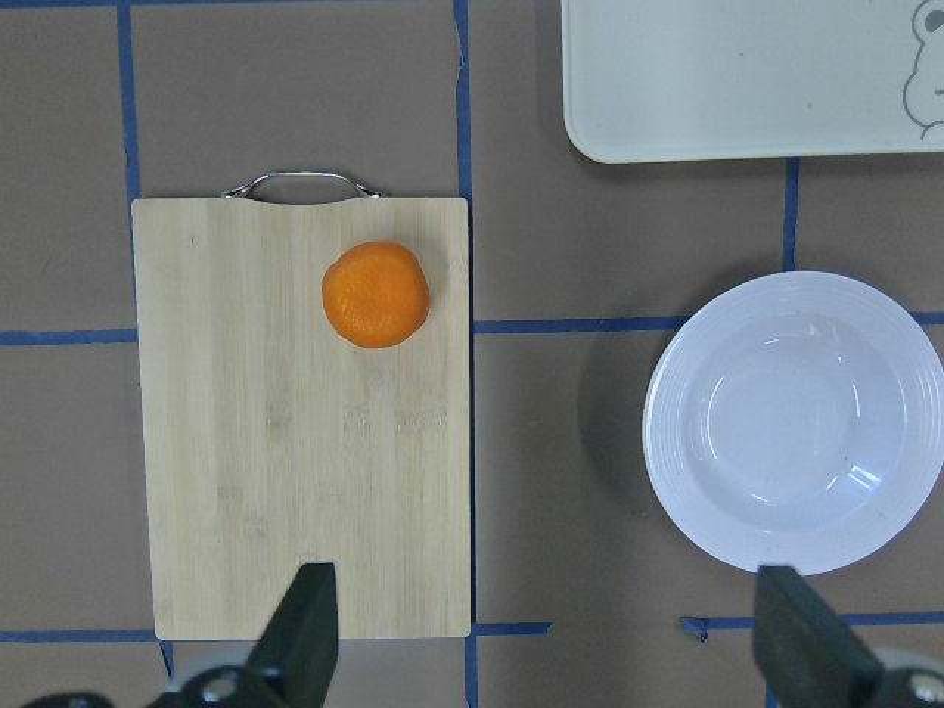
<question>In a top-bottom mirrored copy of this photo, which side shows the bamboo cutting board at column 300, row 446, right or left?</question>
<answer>left</answer>
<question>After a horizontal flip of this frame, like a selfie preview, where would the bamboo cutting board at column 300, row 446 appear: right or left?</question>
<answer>right</answer>
